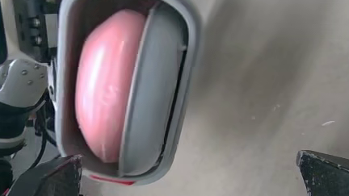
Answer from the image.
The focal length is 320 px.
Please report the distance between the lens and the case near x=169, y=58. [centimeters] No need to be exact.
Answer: 9 centimetres
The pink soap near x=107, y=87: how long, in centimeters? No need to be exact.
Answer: 4 centimetres
